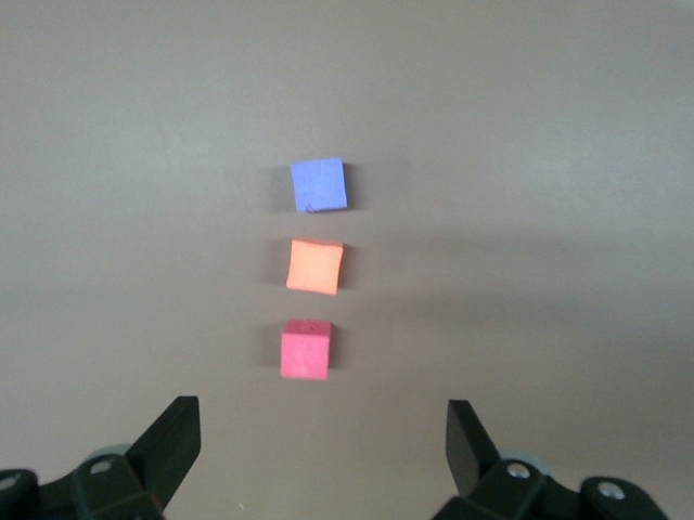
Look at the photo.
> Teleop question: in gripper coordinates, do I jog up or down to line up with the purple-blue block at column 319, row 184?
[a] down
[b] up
b
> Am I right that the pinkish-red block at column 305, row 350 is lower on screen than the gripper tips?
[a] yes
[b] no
b
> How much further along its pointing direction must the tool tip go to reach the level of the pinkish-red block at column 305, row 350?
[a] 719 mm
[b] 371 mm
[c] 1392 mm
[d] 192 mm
b
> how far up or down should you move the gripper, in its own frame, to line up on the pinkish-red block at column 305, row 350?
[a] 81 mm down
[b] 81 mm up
a
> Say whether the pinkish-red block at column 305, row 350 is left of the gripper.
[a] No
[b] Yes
b
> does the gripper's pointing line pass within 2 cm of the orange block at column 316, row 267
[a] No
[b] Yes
a
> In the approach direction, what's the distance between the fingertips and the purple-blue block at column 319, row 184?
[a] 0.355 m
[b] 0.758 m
a
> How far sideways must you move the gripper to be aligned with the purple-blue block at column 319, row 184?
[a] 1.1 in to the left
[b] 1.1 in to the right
a
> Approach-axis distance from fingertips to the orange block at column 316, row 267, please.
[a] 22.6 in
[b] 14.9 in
b
